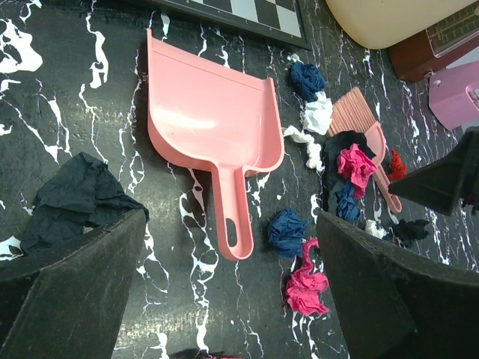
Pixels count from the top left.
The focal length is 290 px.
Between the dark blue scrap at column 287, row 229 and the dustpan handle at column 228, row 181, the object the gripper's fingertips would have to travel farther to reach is the dark blue scrap.
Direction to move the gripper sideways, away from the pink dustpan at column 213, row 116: right.
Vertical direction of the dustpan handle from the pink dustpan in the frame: down
